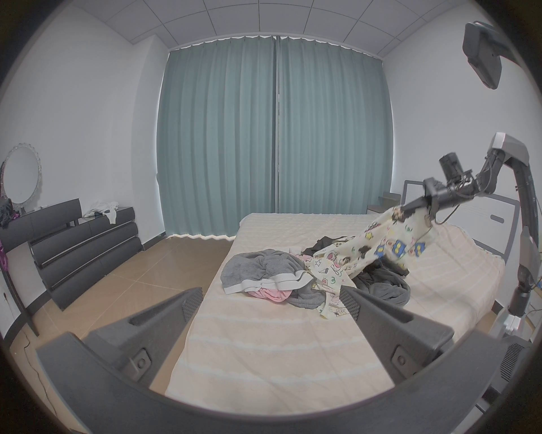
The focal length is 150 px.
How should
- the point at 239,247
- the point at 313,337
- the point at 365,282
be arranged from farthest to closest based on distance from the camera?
the point at 239,247 > the point at 365,282 > the point at 313,337

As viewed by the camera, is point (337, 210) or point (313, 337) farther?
point (337, 210)

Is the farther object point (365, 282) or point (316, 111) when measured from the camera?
point (316, 111)

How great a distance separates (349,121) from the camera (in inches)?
60.75

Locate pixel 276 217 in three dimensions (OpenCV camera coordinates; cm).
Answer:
(6.1, 0.2, 136.6)

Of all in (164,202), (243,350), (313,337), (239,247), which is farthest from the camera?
(164,202)

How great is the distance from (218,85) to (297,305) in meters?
2.273

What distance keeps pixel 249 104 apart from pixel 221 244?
175.5cm

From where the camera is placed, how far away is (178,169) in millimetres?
1653

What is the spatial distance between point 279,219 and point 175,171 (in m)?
1.490

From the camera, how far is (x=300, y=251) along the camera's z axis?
0.679 metres

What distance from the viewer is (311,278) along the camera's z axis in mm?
418

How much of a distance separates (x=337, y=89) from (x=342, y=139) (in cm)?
70.4

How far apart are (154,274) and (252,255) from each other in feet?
3.833

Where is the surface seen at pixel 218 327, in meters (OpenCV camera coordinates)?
(-0.131, 0.283, 0.307)

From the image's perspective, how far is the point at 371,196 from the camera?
6.025 ft

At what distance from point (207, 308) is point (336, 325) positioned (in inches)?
14.26

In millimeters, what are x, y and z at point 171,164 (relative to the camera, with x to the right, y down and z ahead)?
(-1285, -683, 1627)

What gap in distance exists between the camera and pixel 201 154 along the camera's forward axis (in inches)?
64.11

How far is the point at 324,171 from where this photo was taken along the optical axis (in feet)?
5.643

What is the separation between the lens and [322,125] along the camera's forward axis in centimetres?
156.8

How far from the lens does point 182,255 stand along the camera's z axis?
1.437 meters

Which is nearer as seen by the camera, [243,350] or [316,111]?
[243,350]
